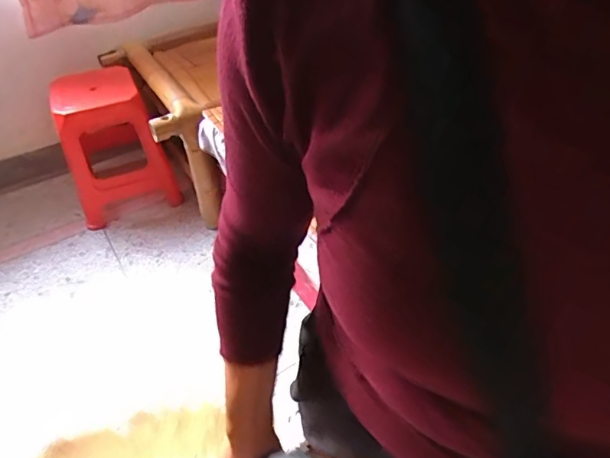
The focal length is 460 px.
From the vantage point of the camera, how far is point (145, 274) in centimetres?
156.4

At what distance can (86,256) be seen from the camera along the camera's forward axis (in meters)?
1.60

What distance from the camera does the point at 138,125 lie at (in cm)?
167.2

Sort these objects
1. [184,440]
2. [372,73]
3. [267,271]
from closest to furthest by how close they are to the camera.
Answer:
[372,73], [267,271], [184,440]

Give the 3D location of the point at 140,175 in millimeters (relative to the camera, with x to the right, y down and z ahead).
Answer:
(-602, -195, 1694)

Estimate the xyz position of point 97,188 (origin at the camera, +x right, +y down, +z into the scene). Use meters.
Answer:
(-0.722, -0.143, 1.611)

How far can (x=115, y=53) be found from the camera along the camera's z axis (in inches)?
65.89

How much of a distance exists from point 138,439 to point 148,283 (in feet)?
1.96

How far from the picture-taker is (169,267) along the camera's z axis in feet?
5.19

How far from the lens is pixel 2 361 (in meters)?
1.35

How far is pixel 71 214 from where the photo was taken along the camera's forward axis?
5.751 ft

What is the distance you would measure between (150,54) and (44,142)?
1.963ft

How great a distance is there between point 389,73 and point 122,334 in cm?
146.2

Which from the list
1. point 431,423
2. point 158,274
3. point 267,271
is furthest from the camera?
point 158,274

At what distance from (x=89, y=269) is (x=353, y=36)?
1.56 m

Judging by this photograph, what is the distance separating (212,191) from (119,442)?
31.01 inches

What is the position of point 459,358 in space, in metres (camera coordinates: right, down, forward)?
(0.077, 0.065, 0.231)

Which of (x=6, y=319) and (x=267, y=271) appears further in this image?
(x=6, y=319)

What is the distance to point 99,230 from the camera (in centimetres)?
167.2

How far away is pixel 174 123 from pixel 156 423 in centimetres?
82.0

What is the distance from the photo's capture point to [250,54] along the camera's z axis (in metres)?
0.23

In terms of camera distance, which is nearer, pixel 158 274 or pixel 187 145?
pixel 187 145

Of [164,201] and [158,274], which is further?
[164,201]
